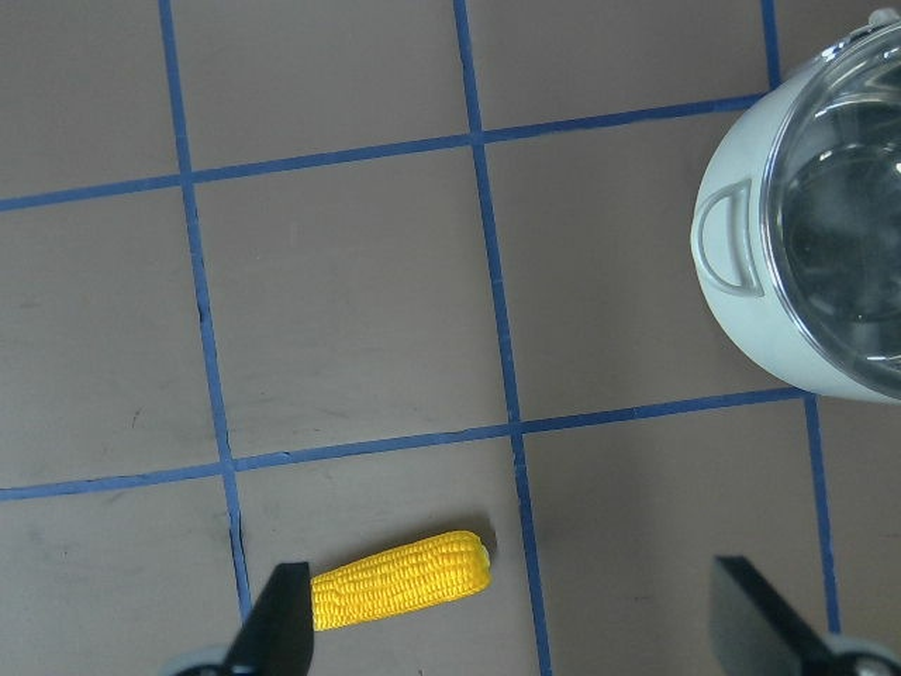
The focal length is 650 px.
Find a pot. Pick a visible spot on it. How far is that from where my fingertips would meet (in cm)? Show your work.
Where the fingertips would meet: at (504, 574), depth ≈ 16.0 cm
Pot: at (746, 311), depth ≈ 44.5 cm
Forward = object depth − fingertip depth = 44.5 − 16.0 = 28.5 cm
Right of the fingertips ≈ 18.7 cm
Down from the fingertips ≈ -7.6 cm
Distance = √(forward² + right² + down²) = √(28.5² + 18.7² + (-7.6)²) = 34.9 cm
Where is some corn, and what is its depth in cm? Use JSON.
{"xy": [401, 580], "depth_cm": 49.4}
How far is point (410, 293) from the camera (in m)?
0.534
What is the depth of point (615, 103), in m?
0.528
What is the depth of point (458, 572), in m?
0.490
